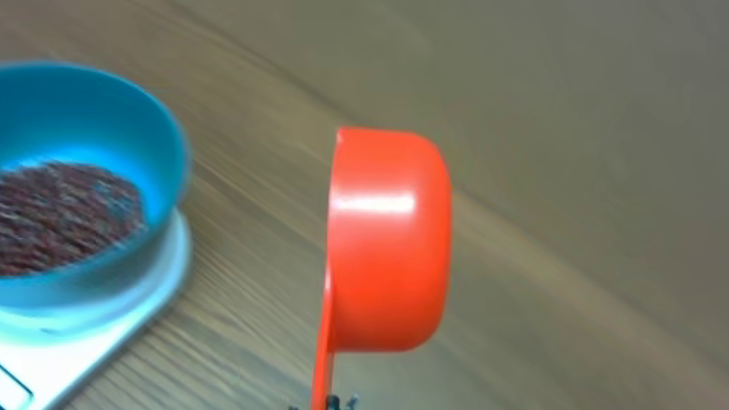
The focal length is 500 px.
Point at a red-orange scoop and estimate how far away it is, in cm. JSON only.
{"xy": [388, 224], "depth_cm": 11.2}
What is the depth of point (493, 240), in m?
0.46
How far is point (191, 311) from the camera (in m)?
0.36
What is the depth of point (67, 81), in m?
0.33
